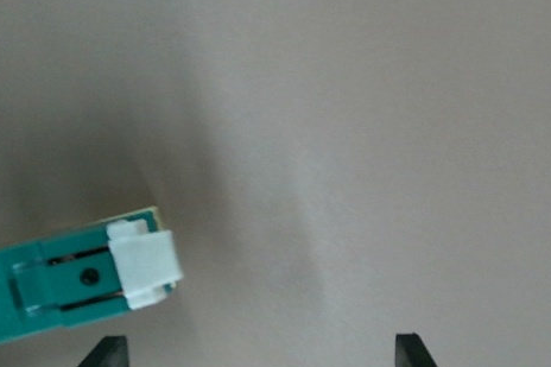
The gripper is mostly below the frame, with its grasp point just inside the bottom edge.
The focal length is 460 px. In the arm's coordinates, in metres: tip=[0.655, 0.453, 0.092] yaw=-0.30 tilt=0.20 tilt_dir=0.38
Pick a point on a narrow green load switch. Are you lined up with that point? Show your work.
Narrow green load switch: at (111, 267)
Where the gripper would land: (243, 291)
Offset right in the image: about -0.064 m
Offset up in the image: about 0.023 m
Image right, in the arm's axes = (cos(yaw), sin(yaw)) = (cos(-0.30), sin(-0.30)) = (0.955, -0.296)
Image up, in the arm's axes = (-sin(yaw), cos(yaw)) = (0.296, 0.955)
Move = offset right * image right + offset up * image up = -0.064 * (0.955, -0.296) + 0.023 * (0.296, 0.955) = (-0.054, 0.041) m
New position = tip + move = (0.655, 0.453) + (-0.054, 0.041) = (0.601, 0.494) m
Distance to move = sqrt((-0.054)^2 + 0.041^2) = 0.068 m
Lined up (within 0.02 m)? 0.068 >= 0.02, so no
